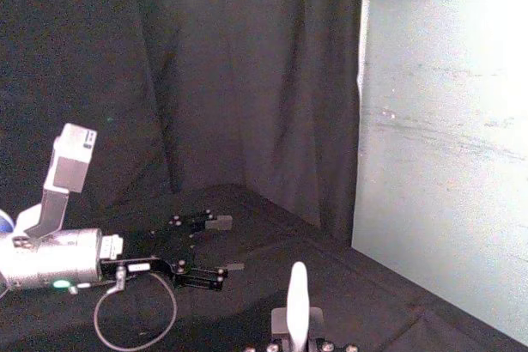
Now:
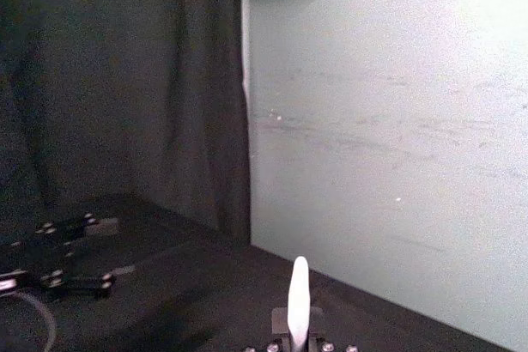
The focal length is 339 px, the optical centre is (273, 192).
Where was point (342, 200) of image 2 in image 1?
[457, 209]
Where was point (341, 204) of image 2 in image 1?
[455, 214]
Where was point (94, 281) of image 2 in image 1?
[210, 273]
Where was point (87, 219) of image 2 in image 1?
[207, 214]
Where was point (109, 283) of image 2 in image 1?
[222, 277]
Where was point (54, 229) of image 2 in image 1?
[181, 222]
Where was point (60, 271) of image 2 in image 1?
[184, 261]
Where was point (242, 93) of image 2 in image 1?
[356, 89]
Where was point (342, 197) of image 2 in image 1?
[458, 207]
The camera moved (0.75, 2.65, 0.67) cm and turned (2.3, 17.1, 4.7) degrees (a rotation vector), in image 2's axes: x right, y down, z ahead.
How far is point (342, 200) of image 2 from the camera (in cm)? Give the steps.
Match in image 1: (457, 209)
Lens distortion: small
Without the rotation = (457, 209) rotated by (-2.3, -17.1, -4.7) degrees = (343, 211)
Shift in y = 211 − 200 = 11 px
Pixels from centre = 211 − 192 = 19 px
Depth = (focal length × move down − pixels from centre × move ahead) ÷ shift = (339 × 2.65 − 19 × 0.67) ÷ 11 = (898.35 − 12.73) ÷ 11 = 885.62 ÷ 11 = 80.5 cm
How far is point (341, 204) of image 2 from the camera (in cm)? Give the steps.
Match in image 1: (455, 214)
Lens distortion: small
Without the rotation = (455, 214) rotated by (-2.3, -17.1, -4.7) degrees = (342, 215)
Shift in y = 215 − 204 = 11 px
Pixels from centre = 215 − 192 = 23 px
Depth = (focal length × move down − pixels from centre × move ahead) ÷ shift = (339 × 2.65 − 23 × 0.67) ÷ 11 = (898.35 − 15.41) ÷ 11 = 882.94 ÷ 11 = 80.3 cm
